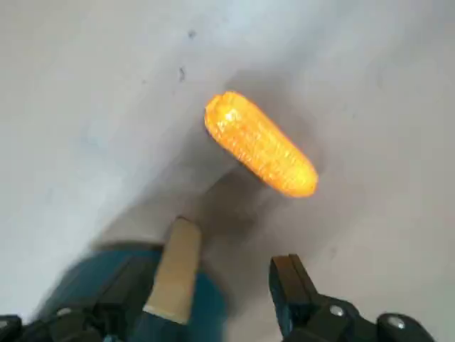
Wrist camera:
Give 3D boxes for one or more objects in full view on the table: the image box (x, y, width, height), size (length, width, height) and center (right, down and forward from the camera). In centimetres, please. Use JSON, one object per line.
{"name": "yellow corn cob", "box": [205, 91, 113, 106], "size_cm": [12.7, 4.3, 4.4], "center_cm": [3.4, -2.3, 25.7]}

